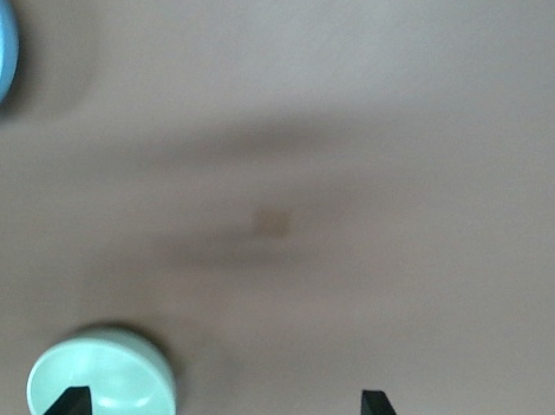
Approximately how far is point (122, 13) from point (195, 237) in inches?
7.27

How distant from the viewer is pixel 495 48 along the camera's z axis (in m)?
0.343

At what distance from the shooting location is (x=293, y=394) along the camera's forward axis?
0.438 meters

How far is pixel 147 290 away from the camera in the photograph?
41.1 cm

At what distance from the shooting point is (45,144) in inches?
14.76

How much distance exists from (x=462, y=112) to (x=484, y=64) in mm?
37

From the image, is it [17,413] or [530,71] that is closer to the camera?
[530,71]

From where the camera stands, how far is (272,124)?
364mm

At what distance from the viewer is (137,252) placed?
40.1 centimetres

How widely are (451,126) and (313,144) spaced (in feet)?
0.350

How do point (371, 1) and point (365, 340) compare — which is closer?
point (371, 1)

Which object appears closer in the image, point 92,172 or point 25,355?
point 92,172

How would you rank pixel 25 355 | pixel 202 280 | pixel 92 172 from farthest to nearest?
1. pixel 25 355
2. pixel 202 280
3. pixel 92 172

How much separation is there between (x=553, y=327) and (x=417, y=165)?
196mm

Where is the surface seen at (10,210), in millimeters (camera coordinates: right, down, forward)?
(-236, 3, 393)

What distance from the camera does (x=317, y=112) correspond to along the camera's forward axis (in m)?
0.360

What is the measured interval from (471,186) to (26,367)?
451mm

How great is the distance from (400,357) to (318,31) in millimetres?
293

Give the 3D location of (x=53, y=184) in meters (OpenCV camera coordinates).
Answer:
(-0.192, -0.020, 0.385)

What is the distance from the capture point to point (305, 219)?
0.386 m

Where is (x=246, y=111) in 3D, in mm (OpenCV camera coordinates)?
(-25, -75, 362)

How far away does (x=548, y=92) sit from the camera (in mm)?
350

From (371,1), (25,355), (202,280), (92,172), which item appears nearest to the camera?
(371,1)
